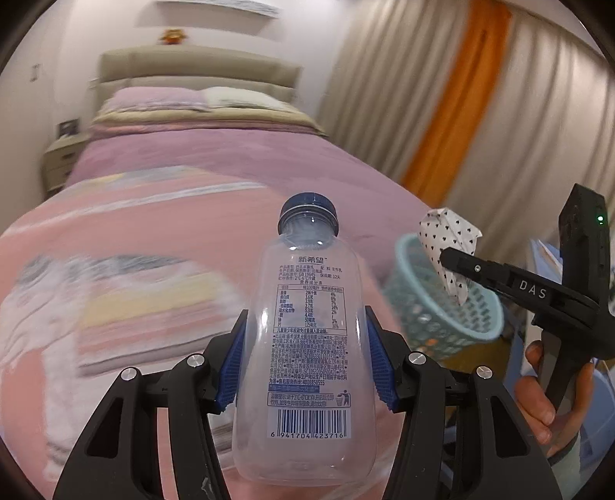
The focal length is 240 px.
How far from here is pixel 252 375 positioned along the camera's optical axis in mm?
82

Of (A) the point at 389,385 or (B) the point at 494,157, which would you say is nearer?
(A) the point at 389,385

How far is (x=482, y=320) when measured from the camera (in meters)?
0.384

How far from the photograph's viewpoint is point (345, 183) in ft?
3.471

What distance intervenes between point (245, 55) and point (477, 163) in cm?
209.3

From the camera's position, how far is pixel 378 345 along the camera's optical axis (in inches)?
3.47

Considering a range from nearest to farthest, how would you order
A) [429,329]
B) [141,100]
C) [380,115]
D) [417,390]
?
[417,390] < [429,329] < [141,100] < [380,115]

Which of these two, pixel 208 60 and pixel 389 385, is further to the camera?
pixel 208 60

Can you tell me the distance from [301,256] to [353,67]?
2.623 metres

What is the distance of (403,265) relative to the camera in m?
0.358

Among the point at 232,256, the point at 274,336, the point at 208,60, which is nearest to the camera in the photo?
the point at 274,336

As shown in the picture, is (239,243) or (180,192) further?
(180,192)

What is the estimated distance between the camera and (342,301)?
103 millimetres

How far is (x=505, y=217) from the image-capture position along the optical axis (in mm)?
1238

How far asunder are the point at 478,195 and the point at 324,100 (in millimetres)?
1923

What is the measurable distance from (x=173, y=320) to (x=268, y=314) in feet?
0.379

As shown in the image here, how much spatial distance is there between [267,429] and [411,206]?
123.9 centimetres

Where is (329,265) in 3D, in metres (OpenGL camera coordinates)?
(0.011, -0.007, -0.116)

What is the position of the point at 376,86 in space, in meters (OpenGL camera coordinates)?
(0.634, 1.521, -1.773)

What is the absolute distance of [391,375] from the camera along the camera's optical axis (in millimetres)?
72

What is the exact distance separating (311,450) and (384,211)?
0.964 meters

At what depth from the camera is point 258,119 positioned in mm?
1471

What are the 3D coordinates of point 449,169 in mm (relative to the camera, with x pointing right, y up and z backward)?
(1077, 614, -1513)
